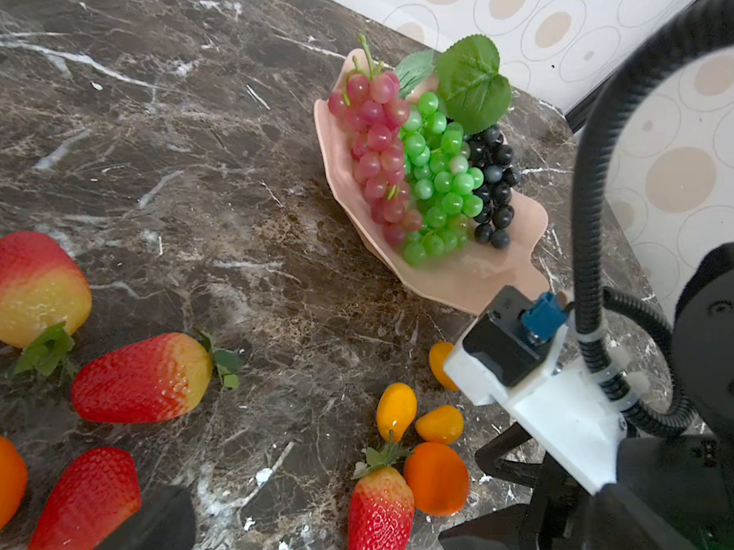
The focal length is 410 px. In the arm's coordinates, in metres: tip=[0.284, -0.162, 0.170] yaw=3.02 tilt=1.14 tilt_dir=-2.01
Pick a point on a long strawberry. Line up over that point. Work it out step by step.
Long strawberry: at (96, 496)
Where the gripper would land: (208, 542)
Offset right in the picture ~ -0.055 m
Offset up in the picture ~ 0.013 m
Picture right, in the arm's axes = (cos(yaw), sin(yaw)) = (cos(3.02), sin(3.02)) = (-0.993, 0.121)
Picture up, in the arm's axes = (-sin(yaw), cos(yaw)) = (-0.121, -0.993)
Move = offset right * picture right + offset up * picture up = -0.055 * (-0.993, 0.121) + 0.013 * (-0.121, -0.993) = (0.053, -0.020) m
Target = tip + move = (0.284, -0.162) + (0.053, -0.020) = (0.337, -0.182) m
Distance to move = sqrt(0.053**2 + (-0.020)**2) = 0.057 m
Already lined up (within 0.02 m)? 0.057 >= 0.02, so no
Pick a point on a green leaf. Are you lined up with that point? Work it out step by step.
Green leaf: at (473, 87)
Where the gripper would land: (208, 542)
Offset right in the picture ~ 0.132 m
Offset up in the picture ~ 0.328 m
Picture right, in the arm's axes = (cos(yaw), sin(yaw)) = (cos(3.02), sin(3.02)) = (-0.993, 0.121)
Picture up, in the arm's axes = (-sin(yaw), cos(yaw)) = (-0.121, -0.993)
Move = offset right * picture right + offset up * picture up = 0.132 * (-0.993, 0.121) + 0.328 * (-0.121, -0.993) = (-0.171, -0.310) m
Target = tip + move = (0.284, -0.162) + (-0.171, -0.310) = (0.113, -0.472) m
Distance to move = sqrt((-0.171)**2 + (-0.310)**2) = 0.354 m
Lined up (within 0.02 m)? 0.354 >= 0.02, so no
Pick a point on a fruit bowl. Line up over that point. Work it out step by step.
Fruit bowl: at (461, 279)
Where the gripper would land: (208, 542)
Offset right in the picture ~ 0.171 m
Offset up in the picture ~ 0.191 m
Picture right, in the arm's axes = (cos(yaw), sin(yaw)) = (cos(3.02), sin(3.02)) = (-0.993, 0.121)
Picture up, in the arm's axes = (-sin(yaw), cos(yaw)) = (-0.121, -0.993)
Move = offset right * picture right + offset up * picture up = 0.171 * (-0.993, 0.121) + 0.191 * (-0.121, -0.993) = (-0.193, -0.169) m
Target = tip + move = (0.284, -0.162) + (-0.193, -0.169) = (0.091, -0.331) m
Distance to move = sqrt((-0.193)**2 + (-0.169)**2) = 0.257 m
Already lined up (within 0.02 m)? 0.257 >= 0.02, so no
